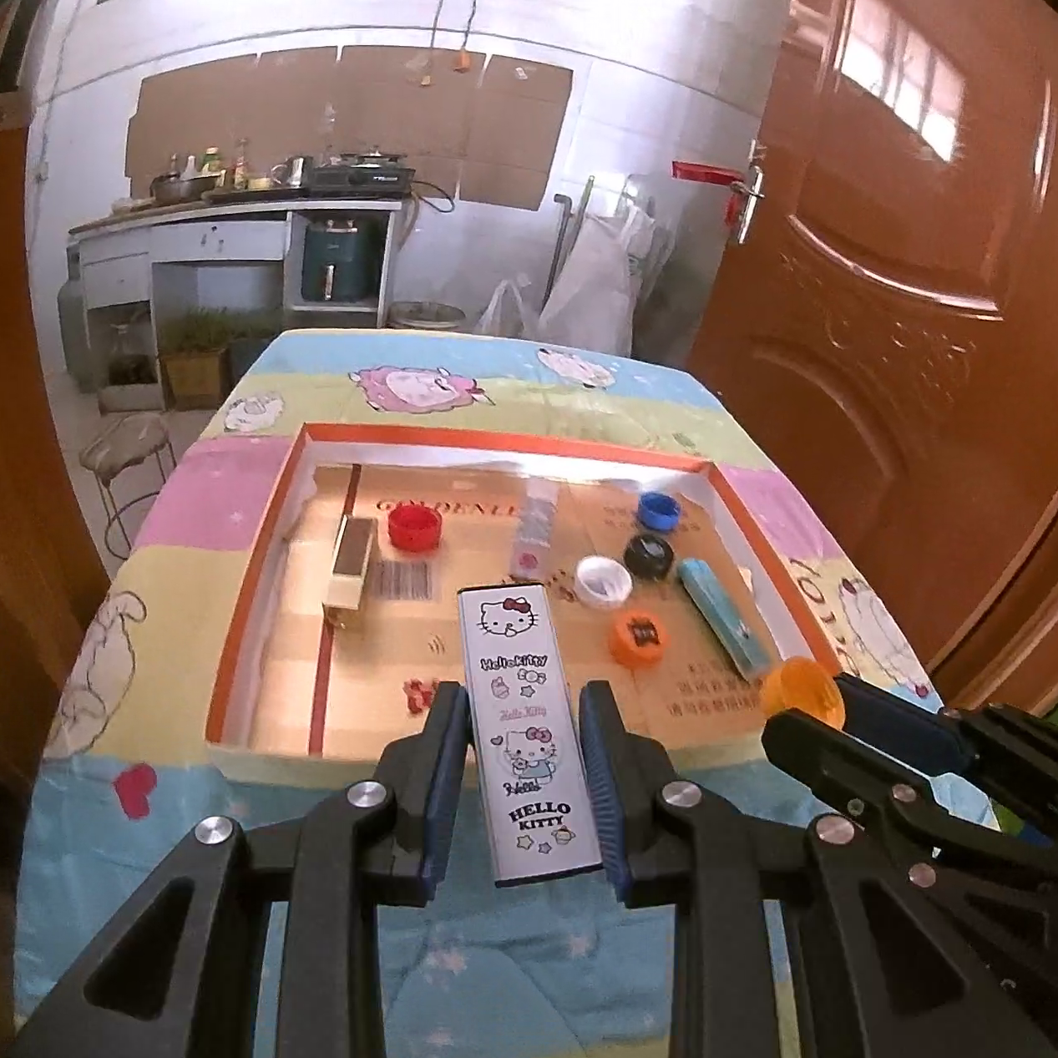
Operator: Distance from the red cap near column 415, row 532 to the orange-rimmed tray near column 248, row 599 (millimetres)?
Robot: Roughly 97 millimetres.
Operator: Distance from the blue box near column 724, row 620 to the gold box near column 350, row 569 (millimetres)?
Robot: Roughly 199 millimetres.
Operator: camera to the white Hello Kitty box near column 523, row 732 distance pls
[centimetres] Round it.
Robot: Roughly 12 centimetres.
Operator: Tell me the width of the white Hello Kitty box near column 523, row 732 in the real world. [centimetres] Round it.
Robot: Roughly 2 centimetres.
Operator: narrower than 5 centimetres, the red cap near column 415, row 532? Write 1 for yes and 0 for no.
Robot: 1
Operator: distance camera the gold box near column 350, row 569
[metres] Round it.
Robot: Roughly 0.23 metres.
